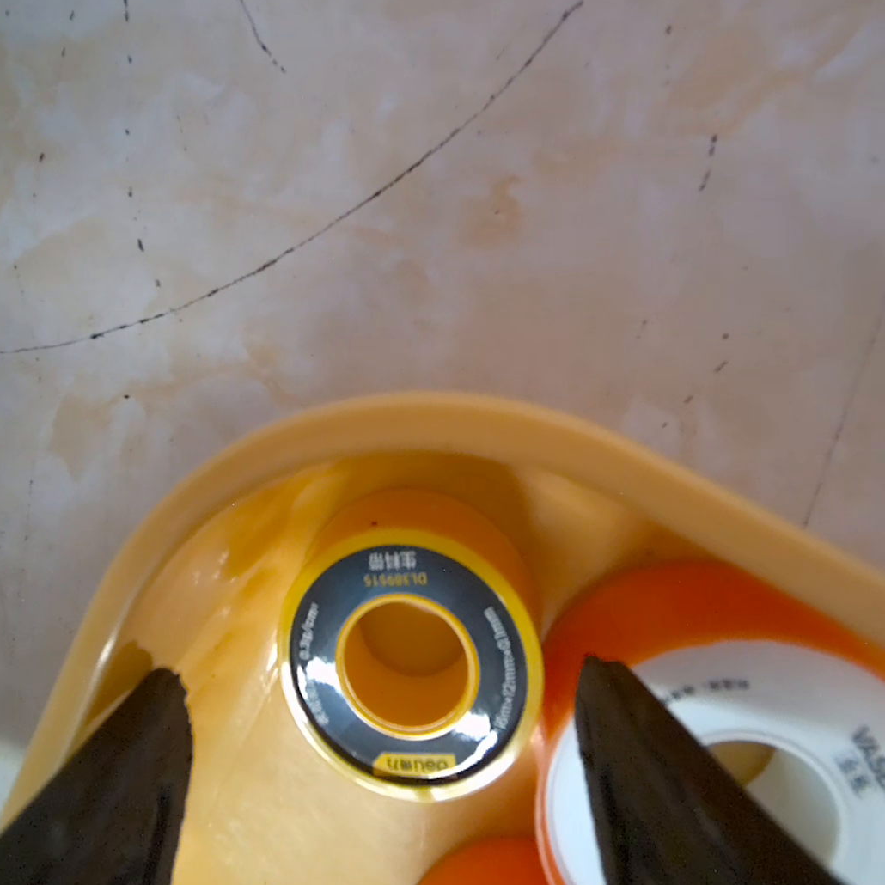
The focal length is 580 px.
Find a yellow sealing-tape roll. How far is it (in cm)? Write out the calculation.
Position in the image: (406, 632)
Opposite edges: (280, 655), (536, 634)
Apparent size = √((536 − 280)² + (655 − 634)²) = 257 px
Real size ≈ 5.2 cm
Depth = focal length × real size / apparent size = 580 × 5.2 / 257 = 11.7 cm
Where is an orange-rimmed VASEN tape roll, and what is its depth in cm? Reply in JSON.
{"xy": [819, 718], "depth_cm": 9.9}
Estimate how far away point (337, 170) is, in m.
0.128
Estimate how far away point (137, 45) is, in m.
0.132
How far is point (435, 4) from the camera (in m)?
0.120
